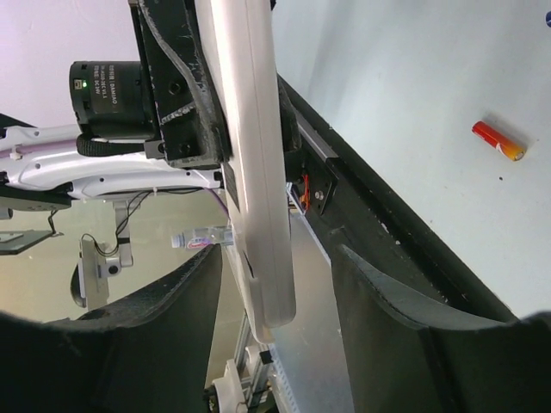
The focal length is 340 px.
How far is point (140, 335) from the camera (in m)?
0.06
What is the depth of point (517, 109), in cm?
24.8
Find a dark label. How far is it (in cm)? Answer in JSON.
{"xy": [106, 96], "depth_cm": 23.2}
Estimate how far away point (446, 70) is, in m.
0.30
